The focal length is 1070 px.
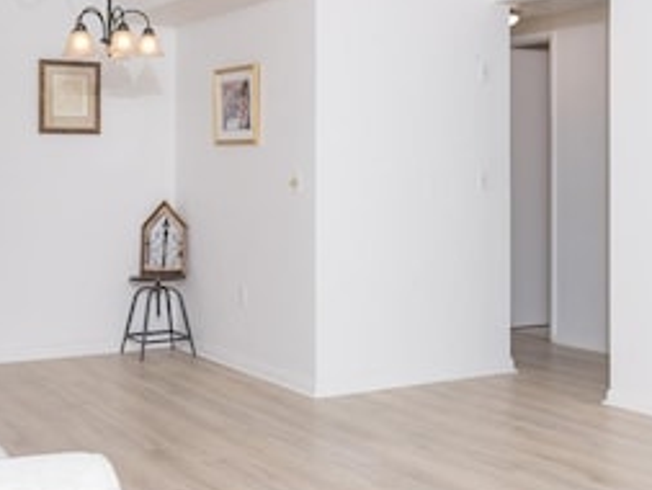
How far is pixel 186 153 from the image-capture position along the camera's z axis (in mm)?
6899

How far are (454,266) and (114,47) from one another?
2273 mm

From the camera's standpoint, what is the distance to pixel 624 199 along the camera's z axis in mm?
5287

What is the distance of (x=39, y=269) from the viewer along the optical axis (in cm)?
663

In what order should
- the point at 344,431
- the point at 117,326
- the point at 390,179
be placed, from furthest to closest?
the point at 117,326 → the point at 390,179 → the point at 344,431

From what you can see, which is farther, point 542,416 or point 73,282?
point 73,282

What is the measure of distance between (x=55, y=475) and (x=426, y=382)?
13.4ft

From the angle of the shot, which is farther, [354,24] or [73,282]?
[73,282]

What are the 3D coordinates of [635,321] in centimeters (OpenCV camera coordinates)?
(150, 36, 526)

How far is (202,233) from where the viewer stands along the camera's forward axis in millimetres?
6730

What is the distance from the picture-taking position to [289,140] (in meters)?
5.77

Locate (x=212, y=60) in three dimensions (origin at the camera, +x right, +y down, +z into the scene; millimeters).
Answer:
(-700, -1138, 6500)

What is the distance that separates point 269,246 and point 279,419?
123 centimetres

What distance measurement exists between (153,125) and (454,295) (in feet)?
7.67

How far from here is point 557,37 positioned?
7318 millimetres

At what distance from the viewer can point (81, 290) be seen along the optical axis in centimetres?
677

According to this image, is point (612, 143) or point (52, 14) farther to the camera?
point (52, 14)

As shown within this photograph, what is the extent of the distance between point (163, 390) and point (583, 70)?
3.53 metres

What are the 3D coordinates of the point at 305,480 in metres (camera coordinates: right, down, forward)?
(-0.08, 0.88, 4.10)

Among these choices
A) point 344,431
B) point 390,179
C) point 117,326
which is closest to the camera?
point 344,431

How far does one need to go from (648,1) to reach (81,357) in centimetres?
394

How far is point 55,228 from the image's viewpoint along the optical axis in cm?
667

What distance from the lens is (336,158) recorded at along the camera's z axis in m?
5.62
